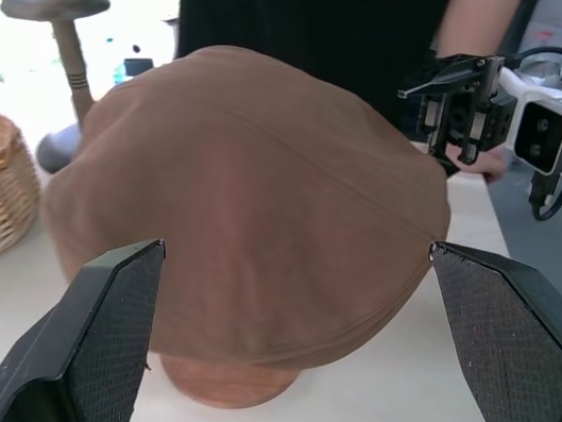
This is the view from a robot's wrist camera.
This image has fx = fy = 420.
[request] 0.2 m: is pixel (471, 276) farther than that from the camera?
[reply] no
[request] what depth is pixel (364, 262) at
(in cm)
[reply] Looks like 19.7 cm.
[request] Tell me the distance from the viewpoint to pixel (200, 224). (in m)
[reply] That's 0.196 m.
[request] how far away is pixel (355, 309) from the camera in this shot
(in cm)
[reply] Roughly 19.5 cm.
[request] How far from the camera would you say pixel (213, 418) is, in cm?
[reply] Depth: 30.8 cm.
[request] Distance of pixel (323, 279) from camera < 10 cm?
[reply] no
